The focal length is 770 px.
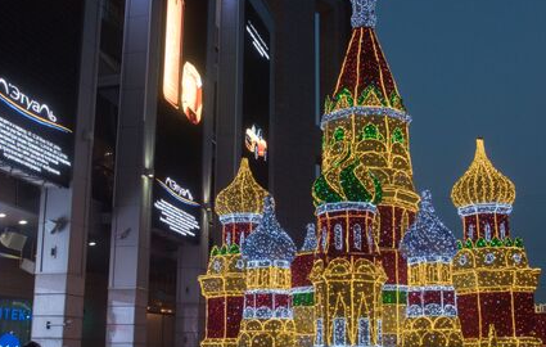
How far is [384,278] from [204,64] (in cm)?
1765

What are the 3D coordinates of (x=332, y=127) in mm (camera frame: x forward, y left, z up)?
(18484, -1432, 1103)

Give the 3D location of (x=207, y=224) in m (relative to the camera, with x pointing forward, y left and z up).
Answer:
(29.53, 2.49, -1.94)

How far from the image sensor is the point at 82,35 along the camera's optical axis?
68.7 feet

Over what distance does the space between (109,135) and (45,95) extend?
936 cm

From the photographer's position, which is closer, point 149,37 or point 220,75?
point 149,37

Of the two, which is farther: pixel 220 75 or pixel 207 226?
pixel 220 75

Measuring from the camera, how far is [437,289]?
1436 centimetres

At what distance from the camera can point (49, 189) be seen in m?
20.1

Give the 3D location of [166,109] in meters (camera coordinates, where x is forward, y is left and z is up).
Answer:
(25.79, 3.55, 2.13)

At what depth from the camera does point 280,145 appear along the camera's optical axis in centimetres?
4407

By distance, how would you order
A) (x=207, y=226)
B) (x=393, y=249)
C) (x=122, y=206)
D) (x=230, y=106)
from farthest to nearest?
(x=230, y=106), (x=207, y=226), (x=122, y=206), (x=393, y=249)

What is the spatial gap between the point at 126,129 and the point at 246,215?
6.30 meters

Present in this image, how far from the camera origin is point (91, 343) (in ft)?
107

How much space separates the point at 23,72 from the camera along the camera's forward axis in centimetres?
1808

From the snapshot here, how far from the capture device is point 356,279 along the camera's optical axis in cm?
1405

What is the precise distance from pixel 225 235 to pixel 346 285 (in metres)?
6.04

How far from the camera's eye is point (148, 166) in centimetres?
2396

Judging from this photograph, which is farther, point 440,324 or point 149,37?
point 149,37

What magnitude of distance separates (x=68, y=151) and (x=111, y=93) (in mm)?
8481

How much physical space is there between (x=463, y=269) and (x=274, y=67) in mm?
29096

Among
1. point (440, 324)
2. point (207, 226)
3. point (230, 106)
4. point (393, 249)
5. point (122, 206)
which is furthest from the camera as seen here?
point (230, 106)

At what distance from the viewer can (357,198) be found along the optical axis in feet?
48.1
